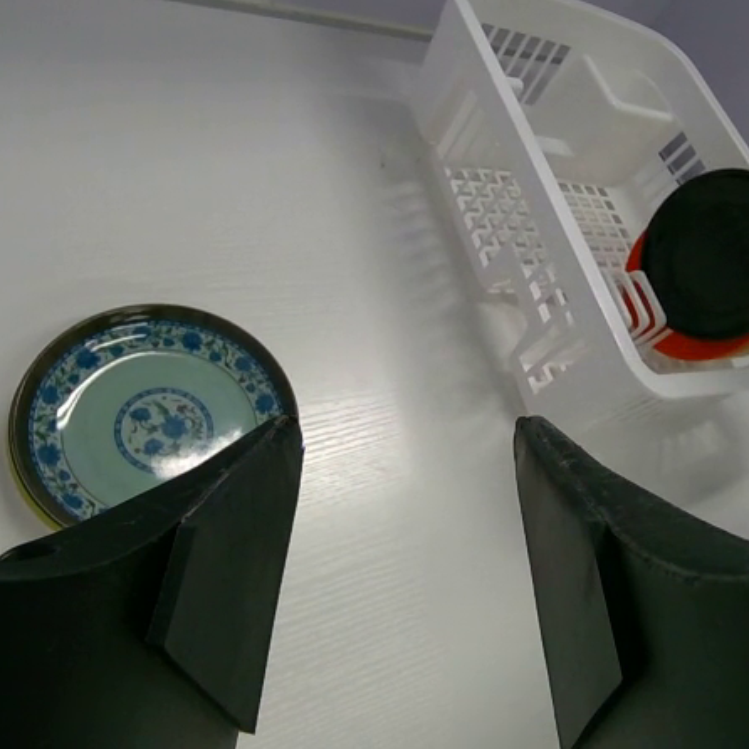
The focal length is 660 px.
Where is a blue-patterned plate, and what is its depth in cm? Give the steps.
Pixel: (141, 392)
Edges: (10, 458), (252, 337)
Apparent span = sqrt((252 - 10)^2 + (458 - 337)^2) = 271 px
Actual span ≈ 14.4 cm
Distance = focal length * actual span / apparent span = 660 * 14.4 / 271 = 35.1 cm
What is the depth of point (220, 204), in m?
0.496
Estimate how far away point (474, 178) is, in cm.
63.8
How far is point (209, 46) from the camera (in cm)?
57.8
